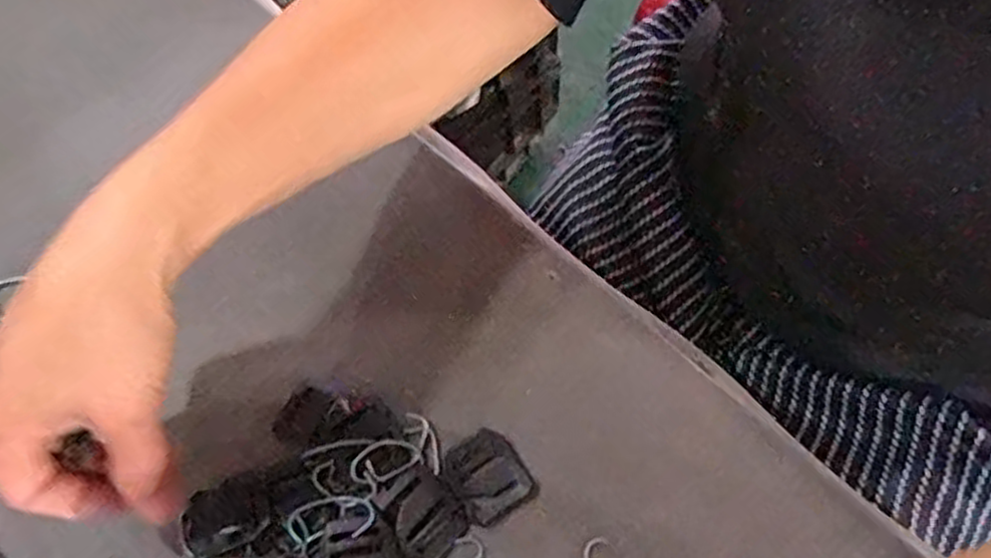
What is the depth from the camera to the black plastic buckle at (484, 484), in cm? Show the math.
Edge pixels: (462, 439), (510, 514)
Physical span parallel to the image plane ≈ 3.9 cm
Span in the image = √((510 - 462)² + (514 - 439)²) = 89 px
Focal length ≈ 760 px
Distance from the camera = focal length · physical span / span in the image = 760 · 3.9 / 89 = 33.3 cm
